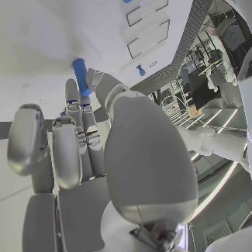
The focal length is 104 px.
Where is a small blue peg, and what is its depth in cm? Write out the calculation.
Position in the image: (81, 77)
Edge pixels: (77, 59), (87, 95)
Size in pixels = √((87 − 77)² + (95 − 59)²) = 37 px
Real size ≈ 4.4 cm
Distance = focal length × real size ÷ size in pixels = 104 × 4.4 ÷ 37 = 12.4 cm
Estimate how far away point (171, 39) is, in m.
0.182
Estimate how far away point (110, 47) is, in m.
0.146
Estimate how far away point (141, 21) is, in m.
0.106
